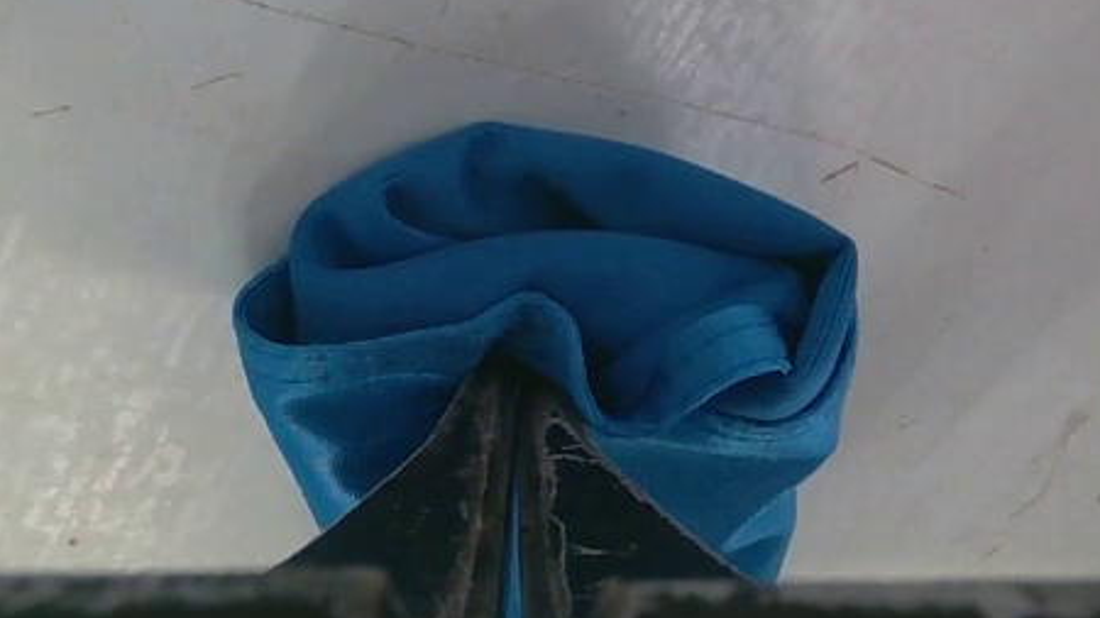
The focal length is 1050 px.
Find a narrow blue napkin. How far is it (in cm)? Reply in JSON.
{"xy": [563, 247], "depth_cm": 13.2}
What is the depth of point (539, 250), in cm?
13.1
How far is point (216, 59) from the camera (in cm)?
11.1
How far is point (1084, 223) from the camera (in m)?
0.198
